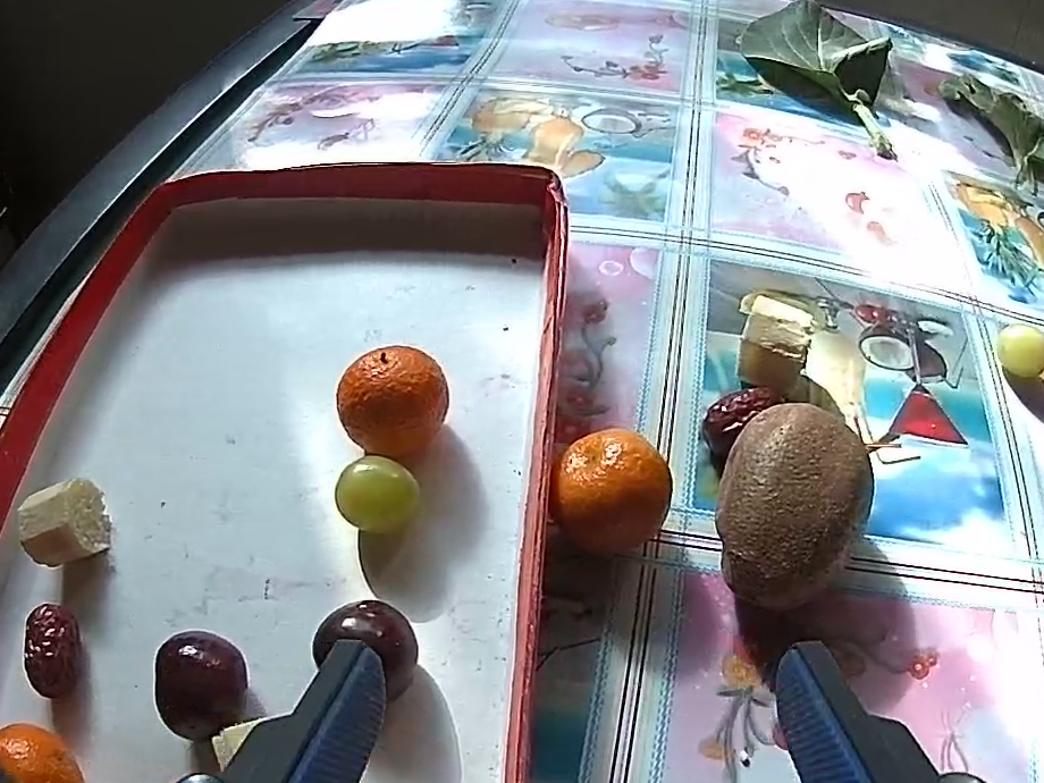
1. Which would a vertical shutter slit moving right-to-left across the frame expose first, the kiwi at pixel (792, 512) or the green grape at pixel (376, 491)?
the kiwi
2. Shooting from very close at one fixed distance, which of the kiwi at pixel (792, 512) or the green grape at pixel (376, 491) would need more photos stitched together to cover all of it?
the kiwi
3. If the kiwi at pixel (792, 512) were exchanged with the green grape at pixel (376, 491), would the kiwi at pixel (792, 512) have to travel leftward in the camera's view?
yes
